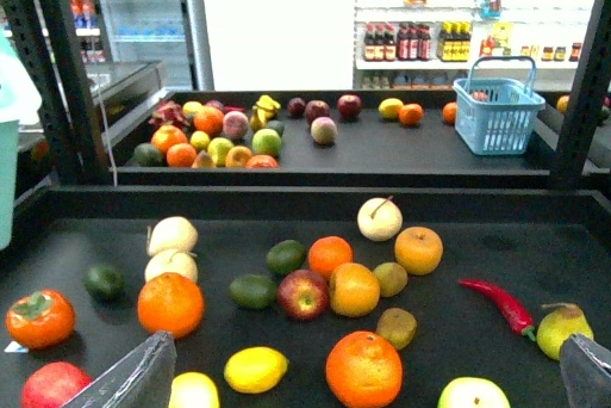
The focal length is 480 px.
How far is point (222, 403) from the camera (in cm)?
62.0
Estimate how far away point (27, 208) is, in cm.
96.3
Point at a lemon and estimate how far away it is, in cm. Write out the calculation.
Position in the image: (255, 369)
Edges: (224, 370), (287, 370)
Apparent size = 287 - 224 = 63 px
True size ≈ 8.4 cm
Distance from the camera = focal length * true size / apparent size = 480 * 8.4 / 63 = 64.0 cm
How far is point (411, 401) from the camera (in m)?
0.63
